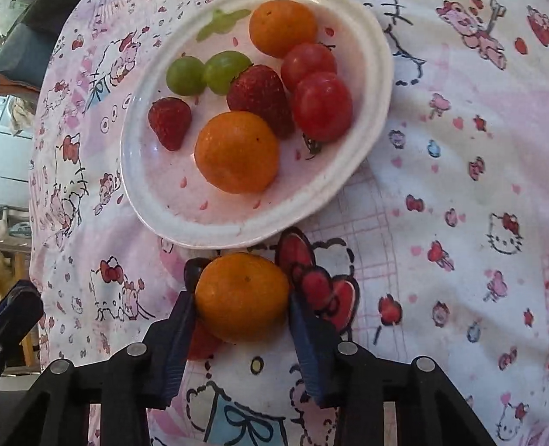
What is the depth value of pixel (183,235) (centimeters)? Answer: 14.2
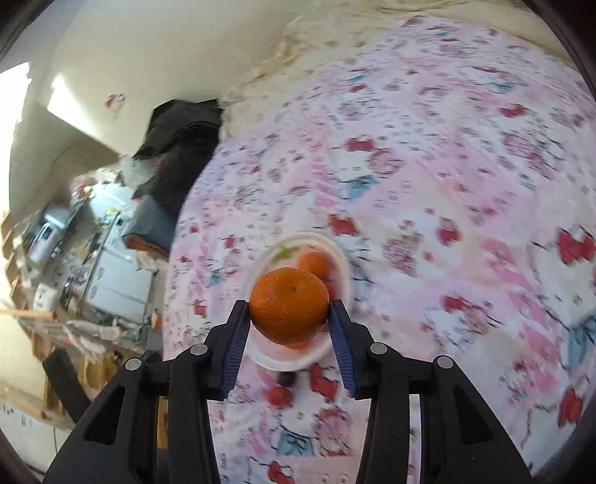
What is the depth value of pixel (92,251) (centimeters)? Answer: 206.9
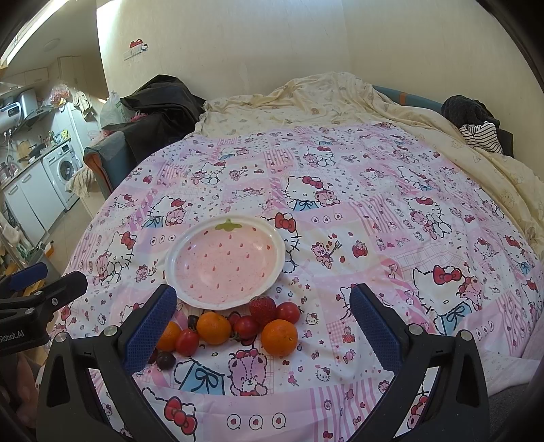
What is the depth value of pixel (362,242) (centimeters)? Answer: 31.7
